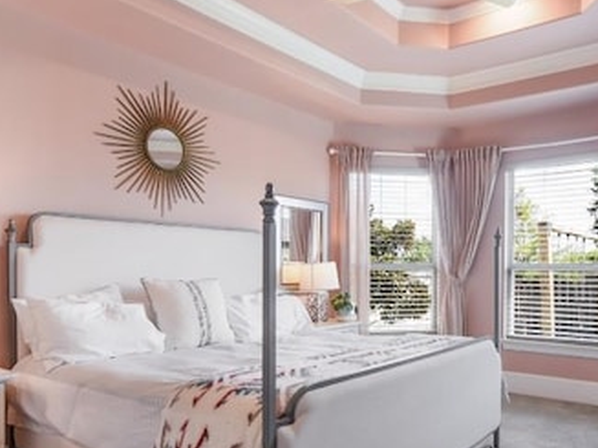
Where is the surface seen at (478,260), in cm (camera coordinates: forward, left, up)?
(512, -190, -39)

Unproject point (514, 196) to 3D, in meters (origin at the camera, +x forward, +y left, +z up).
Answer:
(5.04, -2.25, 0.28)

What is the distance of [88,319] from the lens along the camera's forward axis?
9.87 ft

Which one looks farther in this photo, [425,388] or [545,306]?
[545,306]

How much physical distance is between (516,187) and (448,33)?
5.80ft

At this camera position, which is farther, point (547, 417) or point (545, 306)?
point (545, 306)

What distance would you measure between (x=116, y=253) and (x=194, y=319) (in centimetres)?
70

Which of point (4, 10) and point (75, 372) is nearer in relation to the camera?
point (75, 372)

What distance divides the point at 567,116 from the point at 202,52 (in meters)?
3.33

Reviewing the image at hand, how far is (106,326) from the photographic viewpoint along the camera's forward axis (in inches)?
119

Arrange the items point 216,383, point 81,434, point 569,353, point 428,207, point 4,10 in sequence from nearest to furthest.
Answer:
point 216,383 < point 81,434 < point 4,10 < point 569,353 < point 428,207

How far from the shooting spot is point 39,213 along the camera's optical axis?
3392 millimetres

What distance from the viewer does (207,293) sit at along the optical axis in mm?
3653

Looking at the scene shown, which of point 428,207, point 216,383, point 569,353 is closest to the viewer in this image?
point 216,383

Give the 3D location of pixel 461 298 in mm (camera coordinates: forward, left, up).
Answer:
(5084, -1722, -790)

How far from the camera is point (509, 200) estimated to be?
5031 mm

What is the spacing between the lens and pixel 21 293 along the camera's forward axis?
3.18 metres

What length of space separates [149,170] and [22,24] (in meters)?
1.10

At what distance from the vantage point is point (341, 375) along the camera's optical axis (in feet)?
6.39

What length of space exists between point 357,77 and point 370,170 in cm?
103

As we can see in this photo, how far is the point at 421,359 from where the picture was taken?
2.41m

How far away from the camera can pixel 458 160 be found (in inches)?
206

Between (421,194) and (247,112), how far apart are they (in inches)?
80.1
